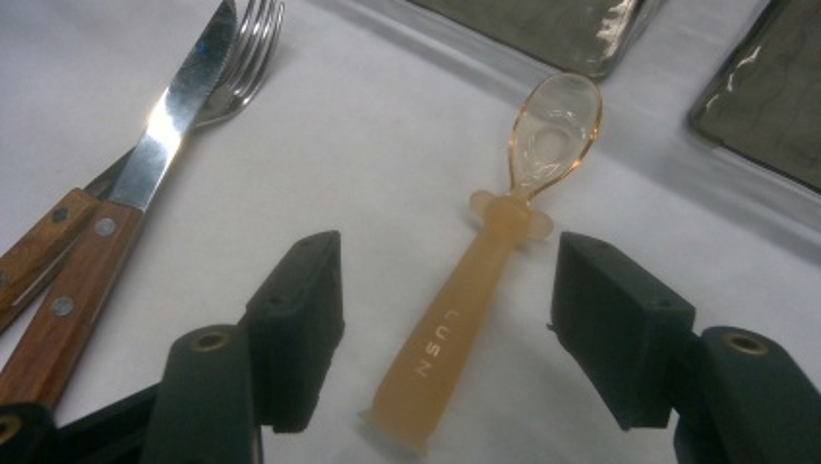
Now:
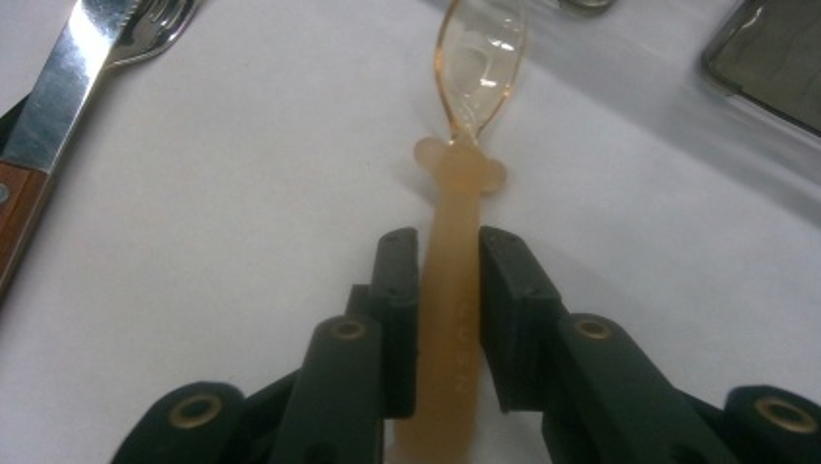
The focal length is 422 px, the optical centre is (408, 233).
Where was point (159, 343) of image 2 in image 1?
hidden
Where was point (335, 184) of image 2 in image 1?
[378, 221]
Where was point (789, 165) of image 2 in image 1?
[770, 205]
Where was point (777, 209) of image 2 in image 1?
[763, 243]
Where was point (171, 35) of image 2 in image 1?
[243, 101]
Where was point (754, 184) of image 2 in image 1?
[741, 221]
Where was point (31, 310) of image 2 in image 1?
[122, 325]
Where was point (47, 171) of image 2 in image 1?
[143, 209]
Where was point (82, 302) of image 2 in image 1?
[163, 319]
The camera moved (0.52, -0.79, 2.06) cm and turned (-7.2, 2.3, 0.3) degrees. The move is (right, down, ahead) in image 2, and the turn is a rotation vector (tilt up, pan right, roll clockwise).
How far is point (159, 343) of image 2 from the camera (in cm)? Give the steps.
Match in image 1: hidden, so can't triangulate
Depth ≈ 11.3 cm
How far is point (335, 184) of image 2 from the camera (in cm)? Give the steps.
Match in image 1: (378, 221)
Lens distortion: small
Corrected for the turn = (378, 221) rotated by (7.2, -2.3, -0.3) degrees = (360, 168)
Disparity in x = 360 - 335 = 25 px
Pixels from centre = 360 - 408 = -48 px
Depth = (focal length × move right - pixels from centre × move ahead) / disparity = (422 × 0.52 - (-48) × 2.06) / 25 = (219.44 - (-98.88)) / 25 = 318.32 / 25 = 12.7 cm
